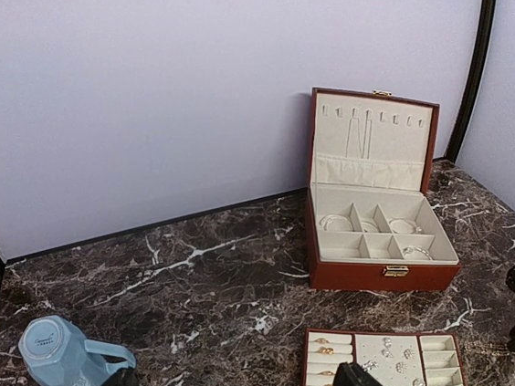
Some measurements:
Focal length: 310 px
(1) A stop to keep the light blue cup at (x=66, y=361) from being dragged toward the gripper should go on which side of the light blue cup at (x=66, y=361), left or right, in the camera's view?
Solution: right
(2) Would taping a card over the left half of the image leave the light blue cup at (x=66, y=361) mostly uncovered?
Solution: no
